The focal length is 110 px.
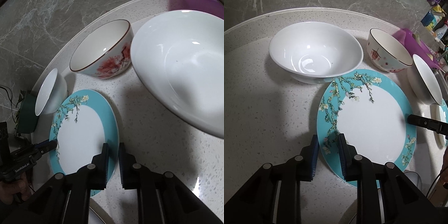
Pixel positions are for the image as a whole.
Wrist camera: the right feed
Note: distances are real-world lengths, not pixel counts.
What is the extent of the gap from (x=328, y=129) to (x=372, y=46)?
176 mm

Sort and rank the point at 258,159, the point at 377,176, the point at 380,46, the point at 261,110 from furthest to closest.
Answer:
the point at 380,46, the point at 261,110, the point at 258,159, the point at 377,176

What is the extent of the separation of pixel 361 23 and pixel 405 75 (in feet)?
0.65

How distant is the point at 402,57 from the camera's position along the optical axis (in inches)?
7.48

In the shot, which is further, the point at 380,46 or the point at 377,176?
the point at 380,46

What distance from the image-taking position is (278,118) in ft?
0.42

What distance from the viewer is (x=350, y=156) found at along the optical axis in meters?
0.08

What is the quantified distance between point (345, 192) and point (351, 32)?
0.36 metres

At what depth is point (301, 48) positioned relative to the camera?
15.9 cm

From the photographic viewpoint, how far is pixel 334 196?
0.11 metres

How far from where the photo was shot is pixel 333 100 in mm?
143

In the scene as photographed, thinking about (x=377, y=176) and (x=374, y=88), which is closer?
(x=377, y=176)

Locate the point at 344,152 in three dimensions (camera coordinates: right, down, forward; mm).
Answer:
(8, 35, 88)

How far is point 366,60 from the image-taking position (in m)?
0.21

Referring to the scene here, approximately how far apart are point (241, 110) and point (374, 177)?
182 millimetres

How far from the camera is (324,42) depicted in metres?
0.17

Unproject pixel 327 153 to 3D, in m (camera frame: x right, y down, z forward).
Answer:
(-0.009, 0.049, 0.118)
